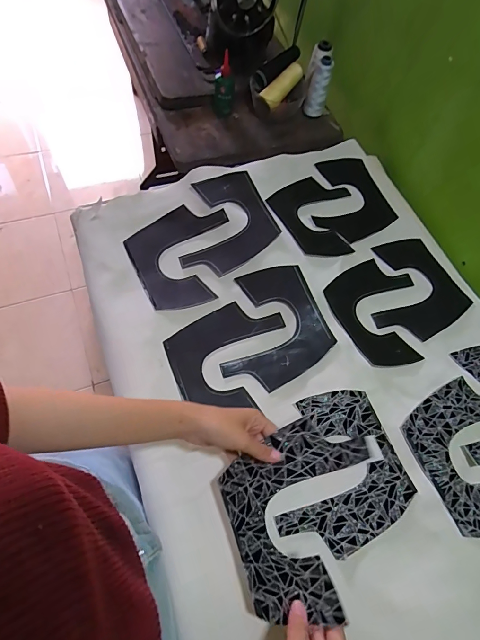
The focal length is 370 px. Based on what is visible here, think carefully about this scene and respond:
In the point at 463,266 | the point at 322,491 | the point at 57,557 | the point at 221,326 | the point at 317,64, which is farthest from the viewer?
the point at 317,64

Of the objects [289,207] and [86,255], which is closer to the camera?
[86,255]

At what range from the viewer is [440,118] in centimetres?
64.8

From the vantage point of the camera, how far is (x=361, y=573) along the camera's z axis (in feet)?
1.416

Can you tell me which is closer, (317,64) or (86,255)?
(86,255)

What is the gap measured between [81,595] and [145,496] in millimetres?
298

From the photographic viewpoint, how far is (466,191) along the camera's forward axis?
63.8 cm

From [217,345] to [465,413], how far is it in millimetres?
365

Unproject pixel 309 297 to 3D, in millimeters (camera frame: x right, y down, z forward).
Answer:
(109, -35, 571)

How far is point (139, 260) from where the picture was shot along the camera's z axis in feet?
2.039

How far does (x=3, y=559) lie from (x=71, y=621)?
4.5 centimetres

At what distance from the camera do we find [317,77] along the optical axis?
0.766m

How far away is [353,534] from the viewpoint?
451 mm

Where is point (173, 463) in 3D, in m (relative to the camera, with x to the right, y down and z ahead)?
(-0.087, 0.188, 0.476)

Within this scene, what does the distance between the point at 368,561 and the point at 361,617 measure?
5.6 centimetres

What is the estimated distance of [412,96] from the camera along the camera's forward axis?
27.19 inches

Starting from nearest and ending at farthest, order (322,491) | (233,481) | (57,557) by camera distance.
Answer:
(57,557), (233,481), (322,491)

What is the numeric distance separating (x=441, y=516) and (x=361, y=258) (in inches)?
15.75

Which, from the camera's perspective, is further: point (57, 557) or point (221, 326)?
point (221, 326)

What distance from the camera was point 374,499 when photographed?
466 millimetres

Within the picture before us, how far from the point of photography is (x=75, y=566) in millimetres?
188

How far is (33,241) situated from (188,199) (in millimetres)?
1124

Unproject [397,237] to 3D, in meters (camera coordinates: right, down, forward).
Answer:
(0.289, -0.151, 0.675)
